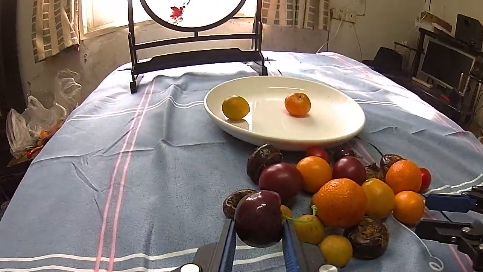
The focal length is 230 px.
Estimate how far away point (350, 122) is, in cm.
34.4
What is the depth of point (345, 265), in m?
0.16
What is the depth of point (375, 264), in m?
0.16
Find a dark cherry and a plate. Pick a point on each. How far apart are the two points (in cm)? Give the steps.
Dark cherry: pixel (258, 218), depth ≈ 11.0 cm
Plate: pixel (336, 139), depth ≈ 26.6 cm
Difference across the image ≈ 11.2 cm
Depth difference = 26.6 − 11.0 = 15.6 cm
Distance = √(difference across the image² + depth difference²) = √(11.2² + 15.6²) = 19.2 cm
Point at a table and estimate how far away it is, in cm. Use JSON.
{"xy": [110, 186], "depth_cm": 22.7}
